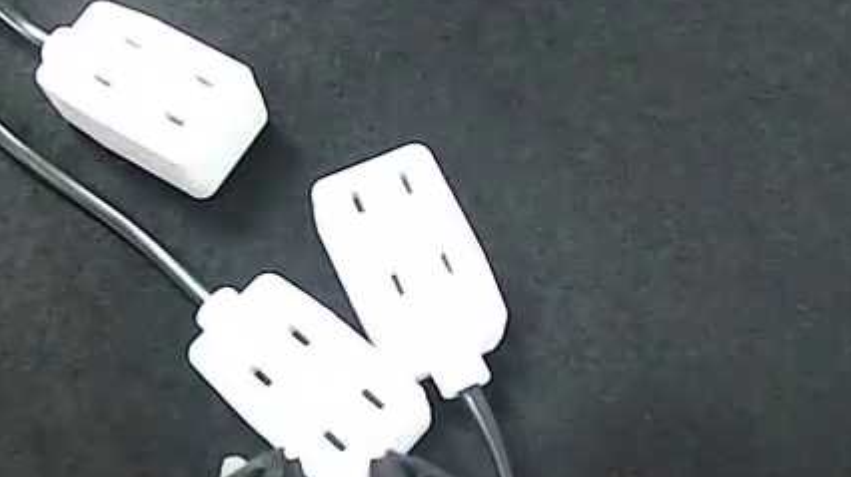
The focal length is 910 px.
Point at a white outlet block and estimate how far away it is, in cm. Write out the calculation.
Position in the image: (152, 96)
Edge pixels: (51, 35), (249, 148)
Size in pixels = √((249 − 51)² + (148 − 35)²) = 228 px
True size ≈ 5.5 cm
Distance = focal length × true size ÷ size in pixels = 910 × 5.5 ÷ 228 = 22.0 cm
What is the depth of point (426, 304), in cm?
19.4
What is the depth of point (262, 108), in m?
0.22
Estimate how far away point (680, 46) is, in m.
0.23
